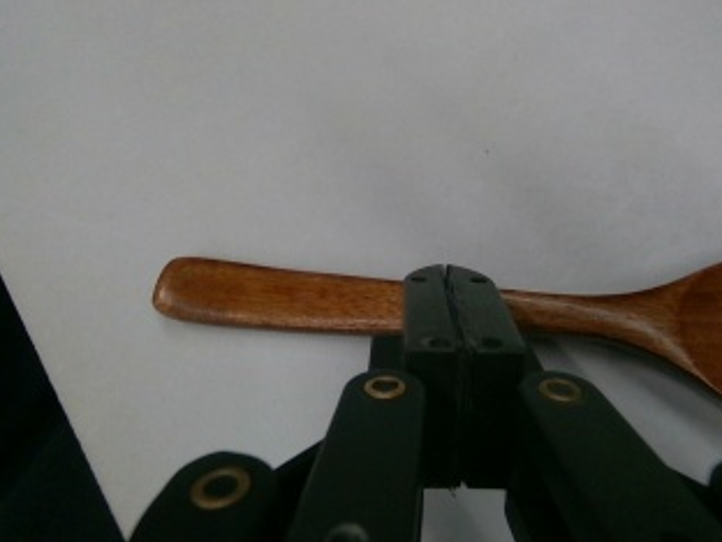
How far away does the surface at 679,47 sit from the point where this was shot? 5.2 in
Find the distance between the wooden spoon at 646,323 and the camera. 3.3 in
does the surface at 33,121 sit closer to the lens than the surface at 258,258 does nope
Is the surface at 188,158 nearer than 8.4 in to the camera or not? yep
